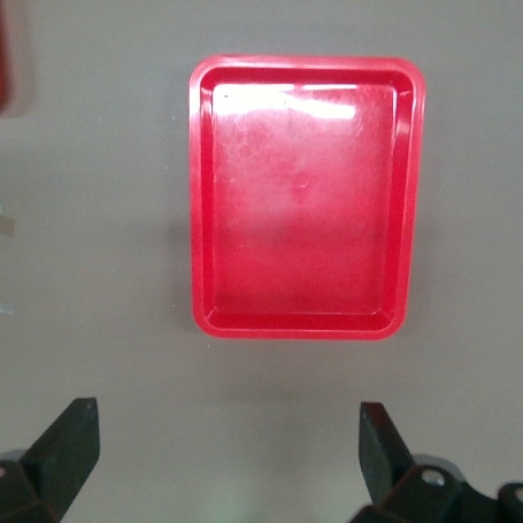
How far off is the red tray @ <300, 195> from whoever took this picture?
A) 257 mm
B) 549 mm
B

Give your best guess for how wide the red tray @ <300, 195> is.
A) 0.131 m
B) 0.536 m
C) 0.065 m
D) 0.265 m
D

